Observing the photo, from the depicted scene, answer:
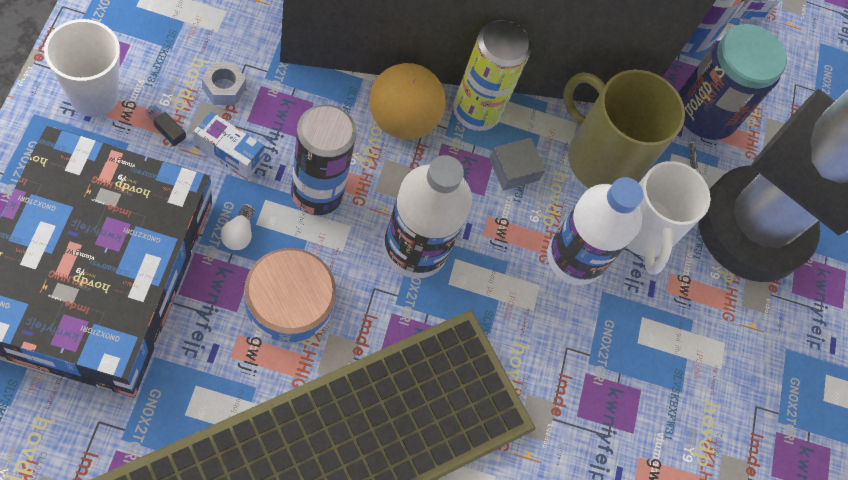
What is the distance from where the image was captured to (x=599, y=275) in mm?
1020

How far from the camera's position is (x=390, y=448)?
916mm

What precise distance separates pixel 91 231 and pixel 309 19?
0.30 metres

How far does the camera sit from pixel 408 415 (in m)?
0.93

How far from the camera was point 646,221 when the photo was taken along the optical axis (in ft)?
3.28

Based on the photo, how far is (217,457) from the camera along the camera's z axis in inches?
34.97

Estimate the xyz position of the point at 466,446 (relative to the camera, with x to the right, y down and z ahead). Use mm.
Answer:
(39, 189, 928)

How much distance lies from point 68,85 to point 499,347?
0.48 meters

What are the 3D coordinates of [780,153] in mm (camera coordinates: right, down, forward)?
(323, -78, 918)

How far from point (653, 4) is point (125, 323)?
1.854ft

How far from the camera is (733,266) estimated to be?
105.0 centimetres

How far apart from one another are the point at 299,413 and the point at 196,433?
9.2cm

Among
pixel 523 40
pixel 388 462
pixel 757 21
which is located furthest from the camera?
pixel 757 21

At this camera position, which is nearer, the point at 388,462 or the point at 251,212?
the point at 388,462

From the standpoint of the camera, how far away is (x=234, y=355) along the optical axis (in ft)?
3.10

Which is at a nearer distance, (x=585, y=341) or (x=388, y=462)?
(x=388, y=462)

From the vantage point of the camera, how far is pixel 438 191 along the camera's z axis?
0.87 metres
